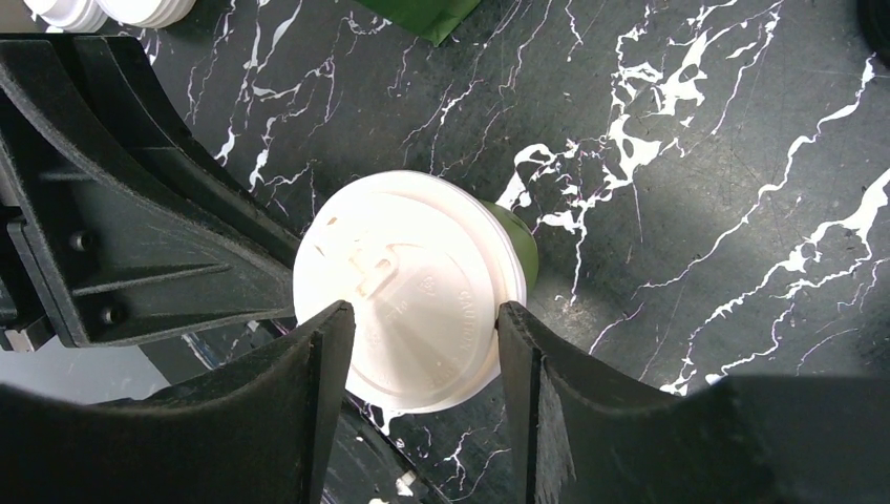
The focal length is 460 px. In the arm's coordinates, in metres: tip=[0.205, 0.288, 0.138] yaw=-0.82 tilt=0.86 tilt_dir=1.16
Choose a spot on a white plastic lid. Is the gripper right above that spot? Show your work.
White plastic lid: at (406, 252)
Where the gripper would land: (421, 310)
Error right in the picture ≈ -0.005 m
Error up in the picture ≈ 0.018 m
Picture right, in the arm's axes = (cos(yaw), sin(yaw)) = (cos(-0.82), sin(-0.82)) = (0.682, -0.731)
Picture up, in the arm's axes = (-sin(yaw), cos(yaw)) = (0.731, 0.682)
Move = error right × picture right + error up × picture up = -0.005 × (0.682, -0.731) + 0.018 × (0.731, 0.682) = (0.010, 0.016) m
Goal = tip + move = (0.205, 0.288) + (0.010, 0.016) = (0.215, 0.304) m
Length of the move = √(0.010² + 0.016²) = 0.019 m
Lined up (within 0.02 m)? 0.019 < 0.02, so yes
